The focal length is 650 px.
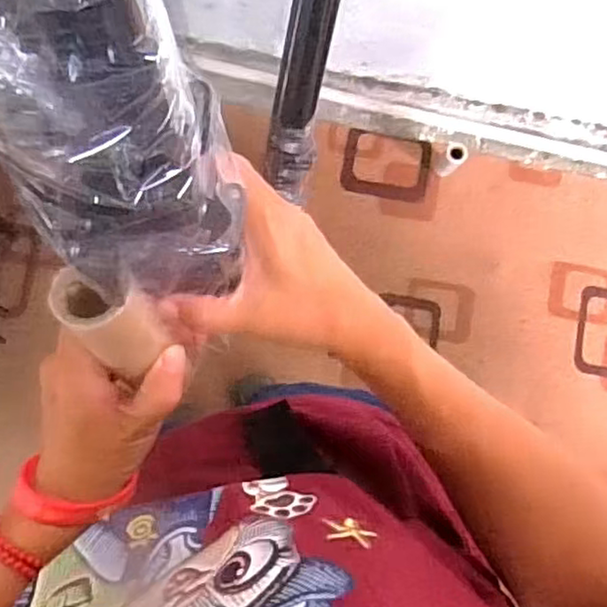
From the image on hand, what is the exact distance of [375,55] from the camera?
128.5 centimetres

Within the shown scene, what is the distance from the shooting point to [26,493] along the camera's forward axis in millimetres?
324

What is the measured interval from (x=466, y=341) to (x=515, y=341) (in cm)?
9.6

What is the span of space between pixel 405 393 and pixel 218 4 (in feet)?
3.522

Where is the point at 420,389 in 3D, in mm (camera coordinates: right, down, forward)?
(59, 44, 326)

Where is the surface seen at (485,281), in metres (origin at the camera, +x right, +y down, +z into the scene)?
(0.369, -0.044, 1.311)

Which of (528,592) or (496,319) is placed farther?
(496,319)

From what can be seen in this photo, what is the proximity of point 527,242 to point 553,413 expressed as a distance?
36.0 centimetres

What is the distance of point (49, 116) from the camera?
0.184 m

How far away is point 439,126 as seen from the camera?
1367 mm

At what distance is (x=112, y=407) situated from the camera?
31.6 centimetres

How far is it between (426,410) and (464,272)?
1.029 metres

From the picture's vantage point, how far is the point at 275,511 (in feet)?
0.895

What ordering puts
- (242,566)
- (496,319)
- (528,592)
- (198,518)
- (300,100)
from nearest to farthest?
1. (242,566)
2. (198,518)
3. (528,592)
4. (300,100)
5. (496,319)

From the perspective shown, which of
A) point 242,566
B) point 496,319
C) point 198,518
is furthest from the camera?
point 496,319

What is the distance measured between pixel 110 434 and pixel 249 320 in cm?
8.7

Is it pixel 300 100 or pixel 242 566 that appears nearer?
pixel 242 566

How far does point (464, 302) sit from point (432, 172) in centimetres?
27.3

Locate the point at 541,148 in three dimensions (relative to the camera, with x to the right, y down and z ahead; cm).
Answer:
(51.1, -33.4, 138.8)

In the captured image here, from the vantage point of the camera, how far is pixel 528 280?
1.323m

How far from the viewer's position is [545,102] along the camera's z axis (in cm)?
137.3

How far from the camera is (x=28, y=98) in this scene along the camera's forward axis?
0.177 m

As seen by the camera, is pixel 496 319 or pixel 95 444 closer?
pixel 95 444
